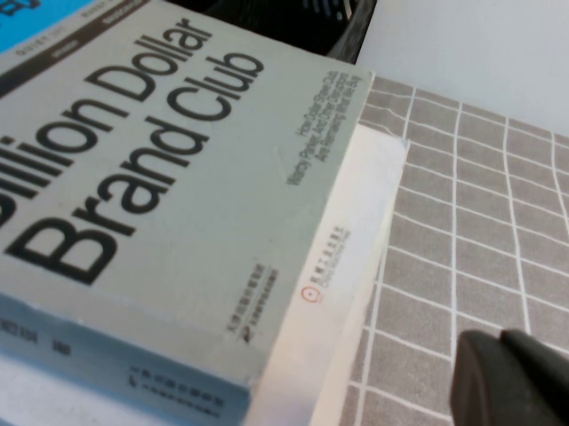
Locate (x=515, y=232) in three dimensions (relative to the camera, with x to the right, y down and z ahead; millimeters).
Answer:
(176, 5, 412)

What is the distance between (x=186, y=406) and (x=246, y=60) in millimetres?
146

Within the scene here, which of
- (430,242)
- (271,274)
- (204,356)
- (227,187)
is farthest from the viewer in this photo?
(430,242)

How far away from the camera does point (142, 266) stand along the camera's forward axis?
133 millimetres

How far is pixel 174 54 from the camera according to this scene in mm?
213

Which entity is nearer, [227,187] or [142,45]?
[227,187]

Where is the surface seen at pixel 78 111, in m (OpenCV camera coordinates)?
(-0.065, -0.037, 0.173)

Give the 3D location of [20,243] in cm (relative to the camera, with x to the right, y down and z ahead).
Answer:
(-6.3, 0.4, 13.1)

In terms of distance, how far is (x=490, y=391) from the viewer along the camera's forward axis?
9.1 cm

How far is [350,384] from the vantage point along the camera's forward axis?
0.904 feet

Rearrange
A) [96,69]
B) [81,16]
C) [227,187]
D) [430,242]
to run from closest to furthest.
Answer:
[227,187] → [96,69] → [81,16] → [430,242]

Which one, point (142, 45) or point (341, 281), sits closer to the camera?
point (341, 281)

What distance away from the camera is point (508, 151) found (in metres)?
0.504

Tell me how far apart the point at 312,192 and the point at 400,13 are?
1.354ft

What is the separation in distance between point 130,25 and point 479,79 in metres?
0.411

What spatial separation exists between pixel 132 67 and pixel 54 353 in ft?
0.370

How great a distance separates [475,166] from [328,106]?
0.302 m

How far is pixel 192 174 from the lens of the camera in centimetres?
16.3

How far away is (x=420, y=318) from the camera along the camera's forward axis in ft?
1.057

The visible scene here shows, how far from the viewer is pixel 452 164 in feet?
1.532

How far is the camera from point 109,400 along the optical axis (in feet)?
0.431

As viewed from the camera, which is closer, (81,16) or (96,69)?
(96,69)

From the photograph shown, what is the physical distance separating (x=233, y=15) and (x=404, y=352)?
0.255m
